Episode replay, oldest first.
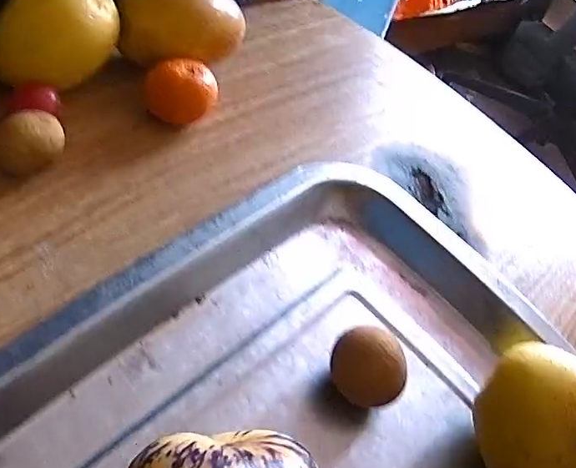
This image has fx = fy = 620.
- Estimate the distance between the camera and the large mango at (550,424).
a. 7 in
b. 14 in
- a
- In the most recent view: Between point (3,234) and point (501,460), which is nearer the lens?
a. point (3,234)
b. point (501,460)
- b
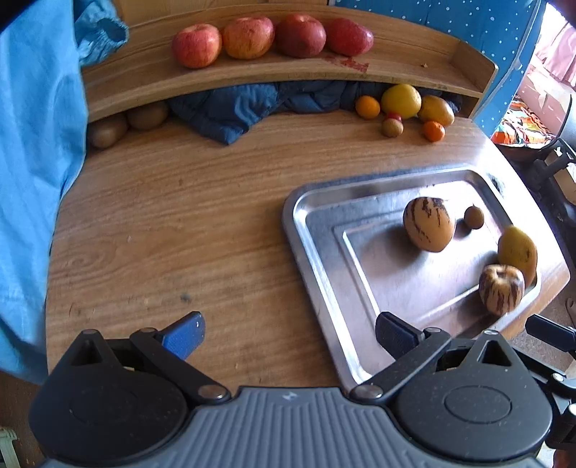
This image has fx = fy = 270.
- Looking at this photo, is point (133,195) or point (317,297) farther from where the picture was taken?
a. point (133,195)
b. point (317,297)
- a
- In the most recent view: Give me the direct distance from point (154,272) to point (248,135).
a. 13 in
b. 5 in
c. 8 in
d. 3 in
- c
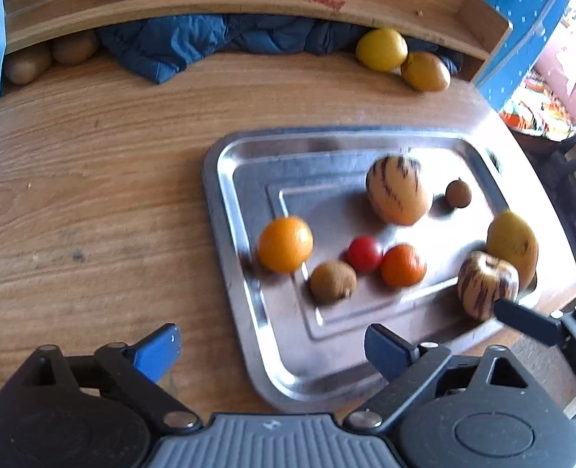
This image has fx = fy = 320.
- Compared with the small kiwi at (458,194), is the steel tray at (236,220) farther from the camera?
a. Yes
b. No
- b
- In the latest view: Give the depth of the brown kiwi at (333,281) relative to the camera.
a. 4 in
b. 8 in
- b
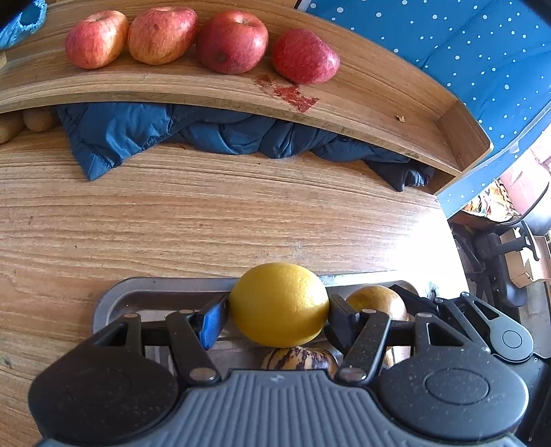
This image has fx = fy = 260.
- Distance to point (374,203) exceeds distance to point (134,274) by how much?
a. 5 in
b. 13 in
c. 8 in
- a
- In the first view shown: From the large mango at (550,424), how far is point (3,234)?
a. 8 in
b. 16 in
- a
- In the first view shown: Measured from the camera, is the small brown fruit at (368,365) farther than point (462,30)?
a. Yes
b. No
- b
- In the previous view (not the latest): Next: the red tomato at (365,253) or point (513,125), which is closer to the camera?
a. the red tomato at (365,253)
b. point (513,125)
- a
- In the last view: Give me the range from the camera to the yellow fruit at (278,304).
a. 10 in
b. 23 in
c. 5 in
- c
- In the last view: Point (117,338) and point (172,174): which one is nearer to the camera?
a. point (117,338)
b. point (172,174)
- a
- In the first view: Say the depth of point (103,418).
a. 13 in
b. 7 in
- b
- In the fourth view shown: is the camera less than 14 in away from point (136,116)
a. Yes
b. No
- a
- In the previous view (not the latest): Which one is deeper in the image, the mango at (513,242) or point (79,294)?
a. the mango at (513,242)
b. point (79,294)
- a
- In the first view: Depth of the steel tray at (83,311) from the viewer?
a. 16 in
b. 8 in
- b
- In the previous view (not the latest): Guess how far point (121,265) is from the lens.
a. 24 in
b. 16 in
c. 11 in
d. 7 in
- d
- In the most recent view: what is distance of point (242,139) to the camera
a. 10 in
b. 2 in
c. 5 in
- a
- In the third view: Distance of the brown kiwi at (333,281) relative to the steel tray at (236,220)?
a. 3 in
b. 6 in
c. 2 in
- a
